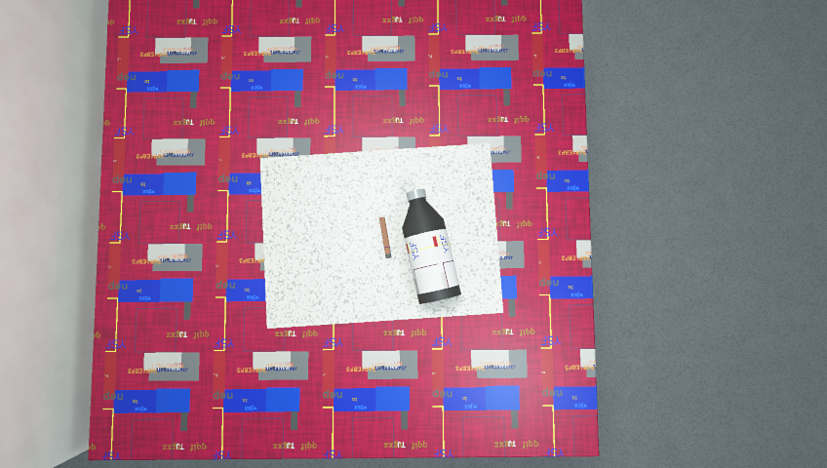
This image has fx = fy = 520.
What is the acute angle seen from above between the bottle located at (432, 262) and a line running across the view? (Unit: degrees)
77
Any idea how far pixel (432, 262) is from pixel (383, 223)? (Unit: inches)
4.2
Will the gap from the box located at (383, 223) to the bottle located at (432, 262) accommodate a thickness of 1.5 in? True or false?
False.
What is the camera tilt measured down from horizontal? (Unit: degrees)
85
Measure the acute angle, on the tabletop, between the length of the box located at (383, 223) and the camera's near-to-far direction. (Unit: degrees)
8
